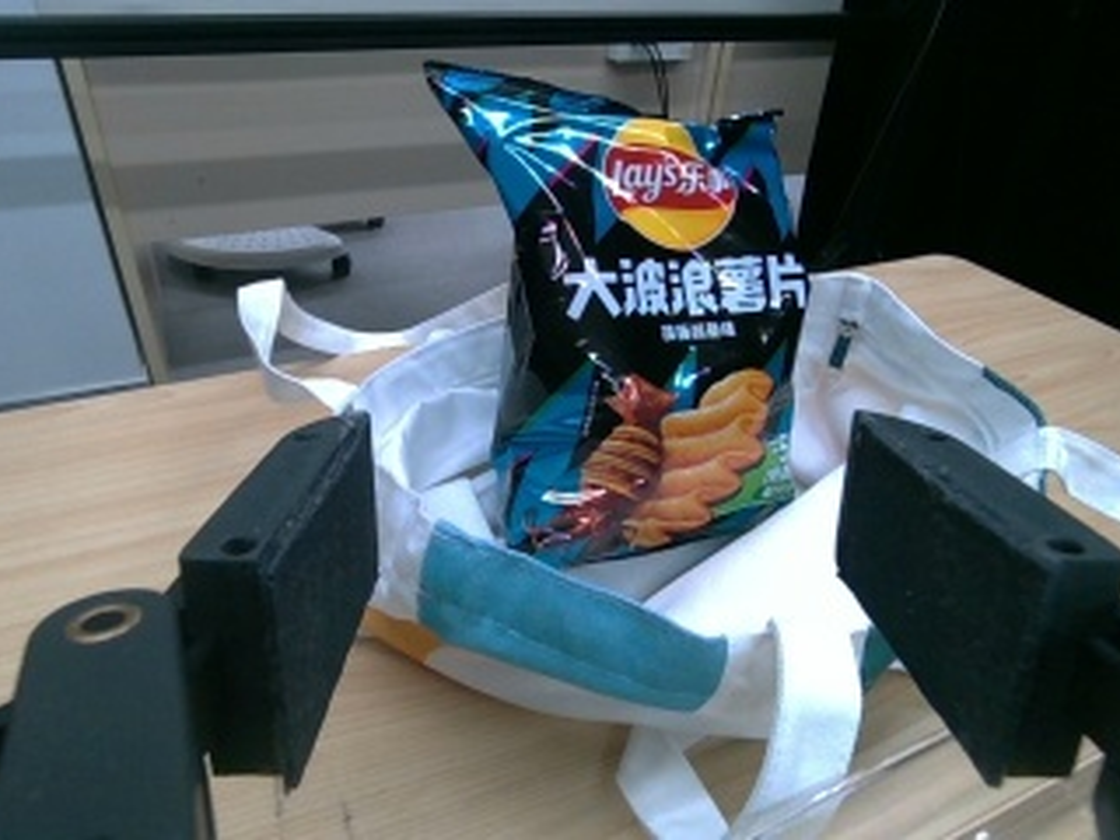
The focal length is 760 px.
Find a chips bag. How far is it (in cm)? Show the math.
Location: (659, 274)
Endpoints: (603, 98), (678, 540)
Apparent span = √((678 − 603)² + (540 − 98)²) = 448 px
True span ≈ 18.2 cm
Depth = focal length × true span ÷ apparent span = 760 × 18.2 ÷ 448 = 30.9 cm
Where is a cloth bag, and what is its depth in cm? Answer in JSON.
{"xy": [701, 645], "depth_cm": 21.0}
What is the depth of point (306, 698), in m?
0.076
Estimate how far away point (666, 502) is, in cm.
29.6
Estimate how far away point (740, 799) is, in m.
0.263
